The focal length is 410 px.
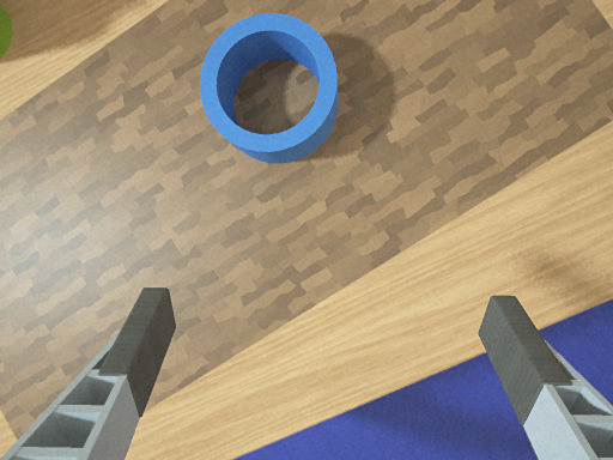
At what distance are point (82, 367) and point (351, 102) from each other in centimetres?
32.5

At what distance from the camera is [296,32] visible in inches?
11.61

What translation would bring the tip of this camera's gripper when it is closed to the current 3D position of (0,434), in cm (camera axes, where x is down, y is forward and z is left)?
(15.4, 22.3, 28.1)

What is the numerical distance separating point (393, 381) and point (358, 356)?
3.4 centimetres

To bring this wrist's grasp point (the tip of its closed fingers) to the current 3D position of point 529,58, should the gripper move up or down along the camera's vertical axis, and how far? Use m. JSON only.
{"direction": "up", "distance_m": 0.165}

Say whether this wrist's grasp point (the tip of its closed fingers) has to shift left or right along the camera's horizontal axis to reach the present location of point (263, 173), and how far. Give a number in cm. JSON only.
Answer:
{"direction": "left", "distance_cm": 4.4}

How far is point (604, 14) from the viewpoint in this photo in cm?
32.1

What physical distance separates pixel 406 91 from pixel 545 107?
10.9 cm

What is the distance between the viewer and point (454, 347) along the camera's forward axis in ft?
1.077

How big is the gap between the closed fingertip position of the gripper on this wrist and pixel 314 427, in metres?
1.280

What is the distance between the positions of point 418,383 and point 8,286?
1153mm

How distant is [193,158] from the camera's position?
0.351m

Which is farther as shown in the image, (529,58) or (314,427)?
(314,427)

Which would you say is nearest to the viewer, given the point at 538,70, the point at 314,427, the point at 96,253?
the point at 538,70

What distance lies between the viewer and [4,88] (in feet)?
1.212

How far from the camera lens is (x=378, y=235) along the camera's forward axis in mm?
335

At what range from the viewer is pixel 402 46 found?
13.19 inches

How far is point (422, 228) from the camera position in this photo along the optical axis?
0.331 meters

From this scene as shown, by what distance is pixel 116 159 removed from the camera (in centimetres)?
35.7

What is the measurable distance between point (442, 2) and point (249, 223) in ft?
0.785

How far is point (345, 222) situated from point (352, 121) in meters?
0.083

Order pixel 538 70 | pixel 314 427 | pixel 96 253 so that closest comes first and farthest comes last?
pixel 538 70, pixel 96 253, pixel 314 427

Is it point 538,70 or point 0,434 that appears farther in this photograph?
point 0,434

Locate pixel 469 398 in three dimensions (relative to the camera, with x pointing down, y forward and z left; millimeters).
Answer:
(508, 1235, -494)

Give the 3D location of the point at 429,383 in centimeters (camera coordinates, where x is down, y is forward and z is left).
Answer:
(46.9, 124.7, -37.4)

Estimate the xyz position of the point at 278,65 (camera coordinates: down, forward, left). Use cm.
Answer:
(-13.9, 34.5, 2.4)

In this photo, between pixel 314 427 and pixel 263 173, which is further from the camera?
pixel 314 427
